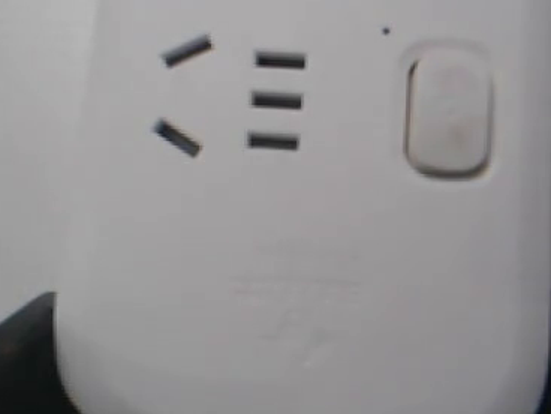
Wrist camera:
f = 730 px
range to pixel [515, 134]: 10.4 cm
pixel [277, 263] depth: 10.2 cm
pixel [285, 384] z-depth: 9.9 cm
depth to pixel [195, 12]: 11.0 cm
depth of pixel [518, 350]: 9.9 cm
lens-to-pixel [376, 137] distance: 10.4 cm
